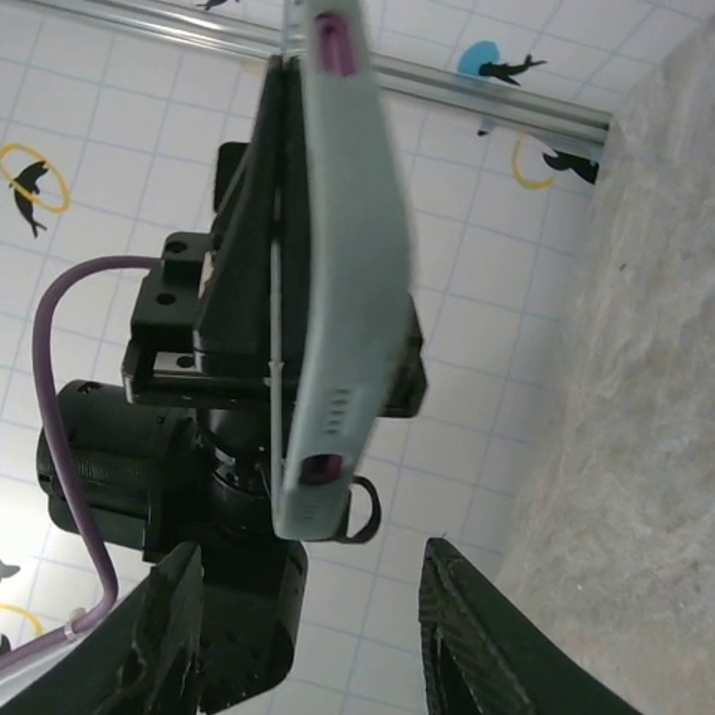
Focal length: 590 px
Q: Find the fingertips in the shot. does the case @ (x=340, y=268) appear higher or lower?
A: Higher
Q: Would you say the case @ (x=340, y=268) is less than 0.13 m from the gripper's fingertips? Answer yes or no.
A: Yes
